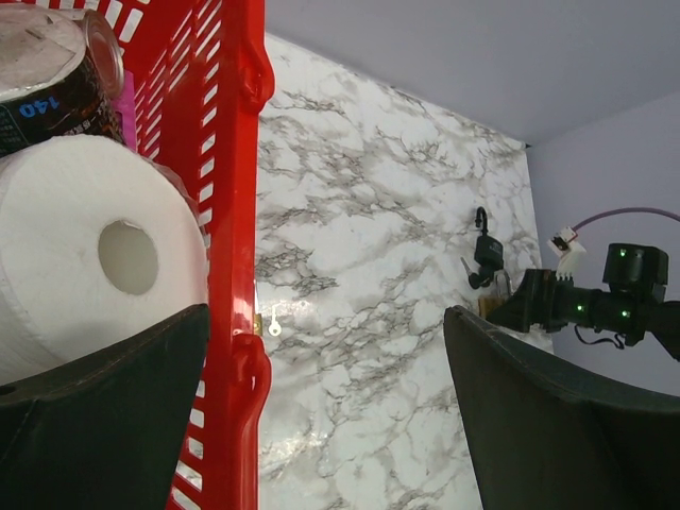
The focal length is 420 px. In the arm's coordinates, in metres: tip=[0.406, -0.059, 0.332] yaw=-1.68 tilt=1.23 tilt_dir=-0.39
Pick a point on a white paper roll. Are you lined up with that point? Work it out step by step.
White paper roll: at (102, 252)
Spot straight below the gripper: (235, 328)
Error right in the image ~ -0.063 m
Error up in the image ~ 0.028 m
Image right, in the arm's axes = (cos(yaw), sin(yaw)) = (cos(-1.68), sin(-1.68)) = (-0.109, -0.994)
Image up, in the arm's axes = (-sin(yaw), cos(yaw)) = (0.994, -0.109)
Move = error right * image right + error up * image up = -0.063 * (-0.109, -0.994) + 0.028 * (0.994, -0.109) = (0.035, 0.060) m
Goal = tip + move = (0.406, -0.059) + (0.035, 0.060) = (0.441, 0.001) m
Distance to move = sqrt(0.035**2 + 0.060**2) = 0.069 m
Lined up (within 0.02 m)? 0.069 >= 0.02, so no
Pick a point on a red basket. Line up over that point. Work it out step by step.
Red basket: at (197, 58)
Spot straight below the gripper: (235, 328)
Error right in the image ~ -0.018 m
Error up in the image ~ 0.185 m
Image right, in the arm's axes = (cos(yaw), sin(yaw)) = (cos(-1.68), sin(-1.68)) = (-0.109, -0.994)
Image up, in the arm's axes = (-sin(yaw), cos(yaw)) = (0.994, -0.109)
Move = error right * image right + error up * image up = -0.018 * (-0.109, -0.994) + 0.185 * (0.994, -0.109) = (0.186, -0.002) m
Goal = tip + move = (0.406, -0.059) + (0.186, -0.002) = (0.592, -0.061) m
Distance to move = sqrt(0.186**2 + (-0.002)**2) = 0.186 m
Lined up already (within 0.02 m)? 0.186 >= 0.02, so no
